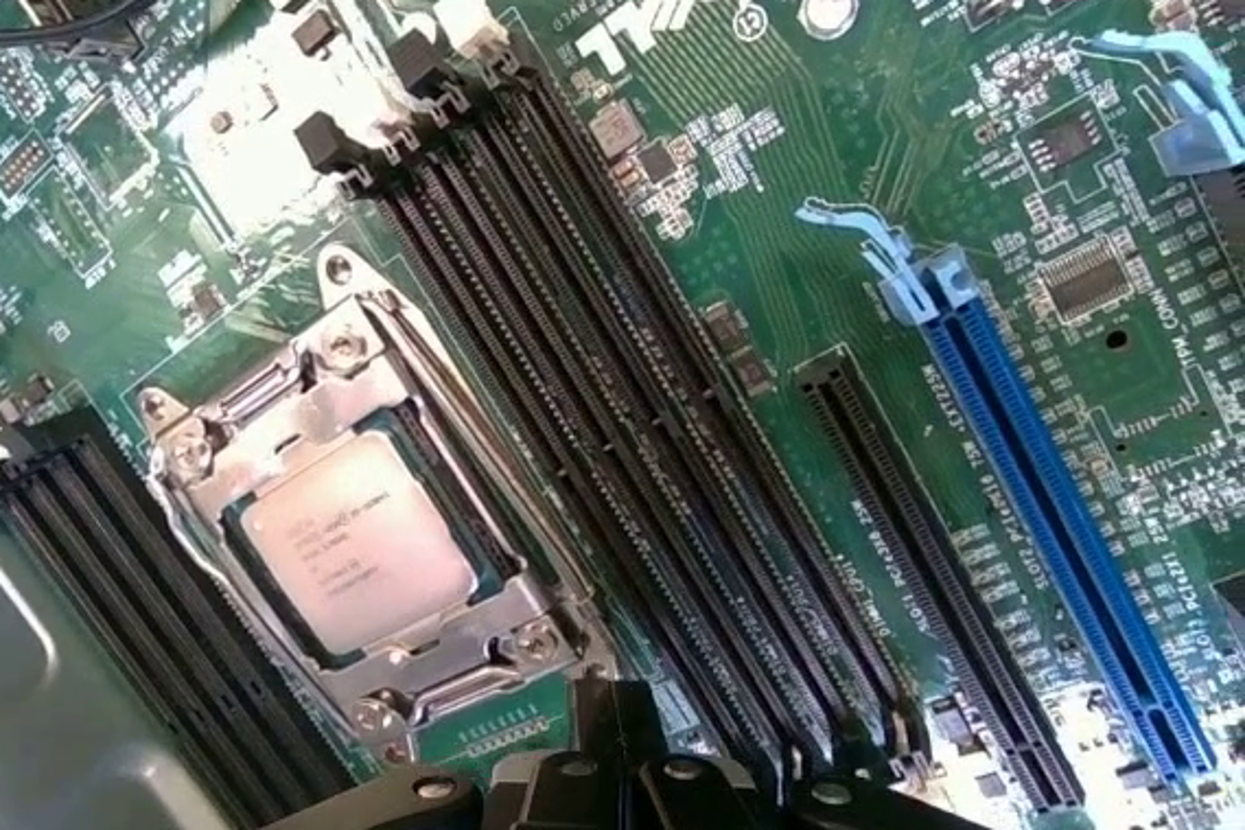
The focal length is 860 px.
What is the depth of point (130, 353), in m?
0.19
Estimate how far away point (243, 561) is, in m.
0.19
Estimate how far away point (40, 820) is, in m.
0.20
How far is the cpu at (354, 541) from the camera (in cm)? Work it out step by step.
Physical size ≈ 4.0 cm
Opposite edges: (302, 464), (411, 625)
Size in pixels = √((411 - 302)² + (625 - 464)²) = 194 px
Depth = focal length · physical size / size in pixels = 860 · 4.0 / 194 = 17.7 cm
